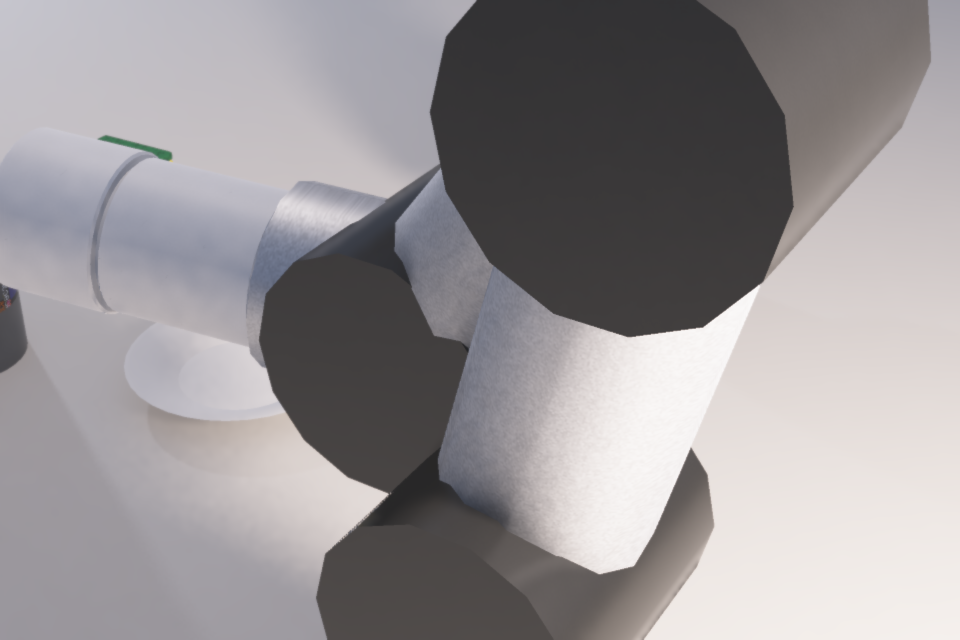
Does point (x=618, y=30) appear deeper in the image than point (x=506, y=278)? -> No.
Does point (x=647, y=310) appear deeper in the image than point (x=150, y=396)? -> No.
Does point (x=686, y=488) appear deeper in the image than point (x=487, y=393)? -> Yes.
I'd like the distance from the camera to point (x=385, y=296). Answer in inches. Round it. Number only. -> 21
Estimate the distance that separates point (x=385, y=296) and point (x=686, y=488). Answer in inches. Round it. Number only. -> 5
If you measured straight from point (x=647, y=310) to point (x=150, y=396) with a ruler, what would you get? Answer in inches. Round it. Number only. -> 21
